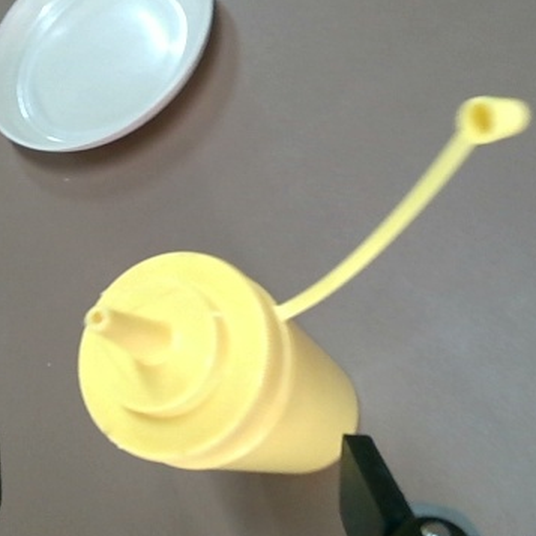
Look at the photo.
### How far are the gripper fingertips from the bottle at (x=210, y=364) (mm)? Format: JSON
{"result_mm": 30}

